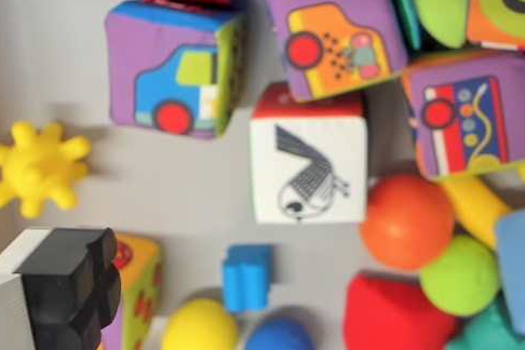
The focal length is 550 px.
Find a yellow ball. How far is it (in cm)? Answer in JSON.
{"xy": [200, 332], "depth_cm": 43.8}
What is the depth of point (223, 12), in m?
0.382
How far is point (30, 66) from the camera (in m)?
0.429
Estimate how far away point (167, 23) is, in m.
0.342
